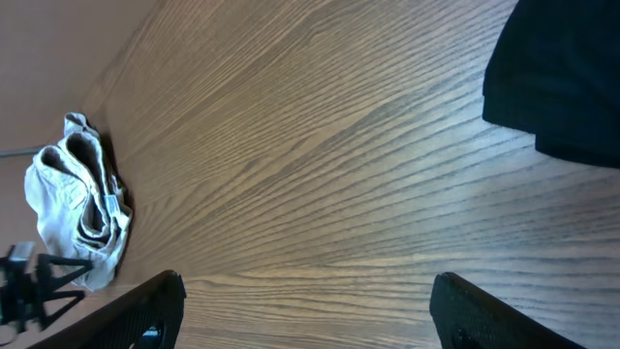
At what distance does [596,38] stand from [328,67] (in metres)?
0.174

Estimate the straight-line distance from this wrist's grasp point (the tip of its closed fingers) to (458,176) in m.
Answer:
0.167

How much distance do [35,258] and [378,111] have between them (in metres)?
0.629

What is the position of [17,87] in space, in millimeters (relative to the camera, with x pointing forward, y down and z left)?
(517, -142, 480)

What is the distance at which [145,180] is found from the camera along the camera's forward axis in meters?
0.495

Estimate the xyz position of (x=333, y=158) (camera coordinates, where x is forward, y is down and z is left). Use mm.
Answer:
(281, -13, -24)

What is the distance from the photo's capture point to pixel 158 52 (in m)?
0.436

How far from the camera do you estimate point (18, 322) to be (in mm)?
483

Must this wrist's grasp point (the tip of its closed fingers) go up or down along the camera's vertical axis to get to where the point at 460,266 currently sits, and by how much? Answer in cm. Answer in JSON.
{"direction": "down", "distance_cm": 3.2}

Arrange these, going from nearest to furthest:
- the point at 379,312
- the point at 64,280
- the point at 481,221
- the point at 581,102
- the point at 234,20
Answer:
the point at 581,102, the point at 481,221, the point at 379,312, the point at 234,20, the point at 64,280

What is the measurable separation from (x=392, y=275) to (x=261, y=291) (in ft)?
0.542

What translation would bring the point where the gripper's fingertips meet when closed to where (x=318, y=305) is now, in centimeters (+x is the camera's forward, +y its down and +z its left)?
(21.4, 9.6, -1.1)

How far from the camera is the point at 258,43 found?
0.321 m

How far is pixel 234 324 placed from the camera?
0.393 m

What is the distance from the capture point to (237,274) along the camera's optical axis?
14.92 inches

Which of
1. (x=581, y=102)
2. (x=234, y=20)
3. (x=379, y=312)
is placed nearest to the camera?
(x=581, y=102)

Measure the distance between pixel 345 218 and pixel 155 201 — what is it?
1.102 feet

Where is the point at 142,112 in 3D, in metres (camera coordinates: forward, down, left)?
(0.478, -0.092, 0.251)

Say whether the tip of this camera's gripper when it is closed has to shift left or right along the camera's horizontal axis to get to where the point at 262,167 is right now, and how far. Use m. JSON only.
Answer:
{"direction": "left", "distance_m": 0.048}

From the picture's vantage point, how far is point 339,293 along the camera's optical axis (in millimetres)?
292

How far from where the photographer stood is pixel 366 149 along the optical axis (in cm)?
26.1

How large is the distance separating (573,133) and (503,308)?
0.509 ft

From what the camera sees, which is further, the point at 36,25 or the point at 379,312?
the point at 36,25

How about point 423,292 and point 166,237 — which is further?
point 166,237

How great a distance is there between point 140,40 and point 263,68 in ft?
0.854

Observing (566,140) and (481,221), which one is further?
(481,221)

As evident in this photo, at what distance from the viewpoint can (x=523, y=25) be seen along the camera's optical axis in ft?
0.583
